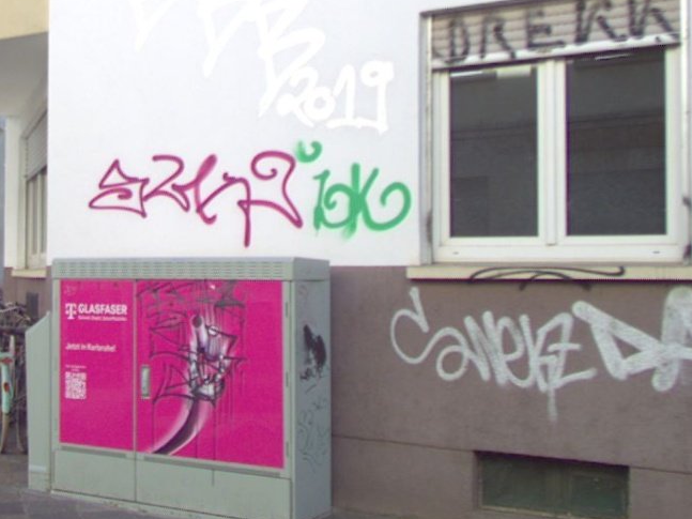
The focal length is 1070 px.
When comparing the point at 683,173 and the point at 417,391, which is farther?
the point at 417,391

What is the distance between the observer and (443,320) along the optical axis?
626 centimetres

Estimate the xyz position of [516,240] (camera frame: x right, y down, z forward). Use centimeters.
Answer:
(90, -11, 633)

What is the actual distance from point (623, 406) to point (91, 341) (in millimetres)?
2945

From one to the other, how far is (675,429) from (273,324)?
6.63 ft

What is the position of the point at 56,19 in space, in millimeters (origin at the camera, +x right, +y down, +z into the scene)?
(-2035, -1667, 7344)

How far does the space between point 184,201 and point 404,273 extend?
1.52 metres

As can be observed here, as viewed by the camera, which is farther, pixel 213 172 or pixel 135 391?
pixel 213 172

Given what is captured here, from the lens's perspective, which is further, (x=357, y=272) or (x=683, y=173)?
(x=357, y=272)

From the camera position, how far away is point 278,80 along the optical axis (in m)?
6.69

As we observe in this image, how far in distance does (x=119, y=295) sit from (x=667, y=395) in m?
2.96

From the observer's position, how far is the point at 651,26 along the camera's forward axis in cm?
593

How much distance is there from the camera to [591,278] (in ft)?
19.5

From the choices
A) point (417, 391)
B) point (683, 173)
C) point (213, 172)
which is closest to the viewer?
point (683, 173)

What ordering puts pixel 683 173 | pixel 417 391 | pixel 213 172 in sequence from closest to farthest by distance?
pixel 683 173 → pixel 417 391 → pixel 213 172

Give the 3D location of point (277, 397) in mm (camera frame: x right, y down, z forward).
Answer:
(-380, 731, 5914)

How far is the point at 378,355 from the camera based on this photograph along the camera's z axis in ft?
21.0

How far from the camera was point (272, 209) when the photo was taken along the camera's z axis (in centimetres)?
669

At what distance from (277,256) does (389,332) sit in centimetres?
83

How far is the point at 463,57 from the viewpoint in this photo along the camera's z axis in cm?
634

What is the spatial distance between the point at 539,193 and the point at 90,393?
281cm

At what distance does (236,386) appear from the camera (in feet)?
19.9

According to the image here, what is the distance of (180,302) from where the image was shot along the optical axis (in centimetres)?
620
